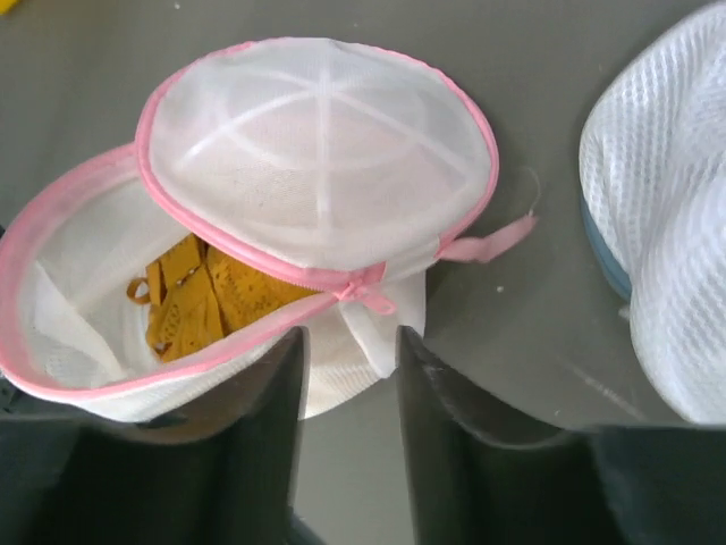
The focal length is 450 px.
remaining TCP advance to the laundry bag at pixel x=329, y=164? Answer in a sentence.
Counting only the direction the gripper points, the laundry bag at pixel x=329, y=164 is ahead of the jaw tips by 2.4 inches.
Hey, is the hand aimed at the laundry bag at pixel x=329, y=164 to within about 0.5 inches? Answer yes or no.
No.
